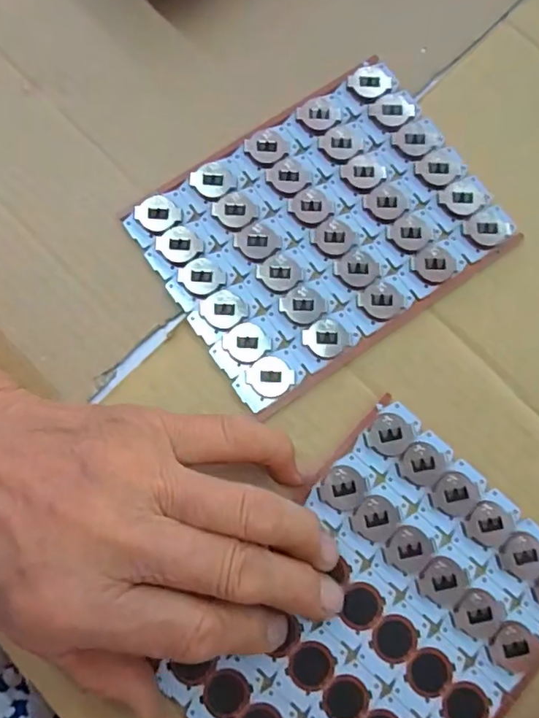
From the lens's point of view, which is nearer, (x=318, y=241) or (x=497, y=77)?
(x=318, y=241)

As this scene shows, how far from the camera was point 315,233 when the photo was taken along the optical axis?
9.86 inches

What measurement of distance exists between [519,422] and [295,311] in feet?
0.36

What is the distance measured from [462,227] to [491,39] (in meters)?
0.11

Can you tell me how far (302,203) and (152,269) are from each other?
76 millimetres

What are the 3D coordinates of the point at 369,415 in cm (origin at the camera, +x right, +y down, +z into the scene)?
(4.3, 2.4, 24.0)

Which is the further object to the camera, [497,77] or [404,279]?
[497,77]

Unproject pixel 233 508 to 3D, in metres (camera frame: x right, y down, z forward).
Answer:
(-0.012, 0.049, 0.186)

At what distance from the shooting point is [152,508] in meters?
0.18

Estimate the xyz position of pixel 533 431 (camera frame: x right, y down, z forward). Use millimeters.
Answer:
(116, 31, 245)

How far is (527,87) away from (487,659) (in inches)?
10.56

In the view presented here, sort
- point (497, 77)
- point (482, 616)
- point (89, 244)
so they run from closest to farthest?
point (482, 616), point (89, 244), point (497, 77)

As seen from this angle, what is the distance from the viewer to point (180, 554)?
0.18m

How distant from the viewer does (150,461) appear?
188 millimetres

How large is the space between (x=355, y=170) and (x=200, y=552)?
0.591ft

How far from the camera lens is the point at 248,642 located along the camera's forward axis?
20.2 cm

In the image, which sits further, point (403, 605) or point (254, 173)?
point (254, 173)

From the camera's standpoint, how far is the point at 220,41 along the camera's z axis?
26.8cm

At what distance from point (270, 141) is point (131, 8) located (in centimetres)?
10.3

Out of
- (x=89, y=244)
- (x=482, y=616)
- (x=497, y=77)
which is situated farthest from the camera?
(x=497, y=77)

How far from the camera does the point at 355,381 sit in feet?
0.80

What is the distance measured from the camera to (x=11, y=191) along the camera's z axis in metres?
0.25

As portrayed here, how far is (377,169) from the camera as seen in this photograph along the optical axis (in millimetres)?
255
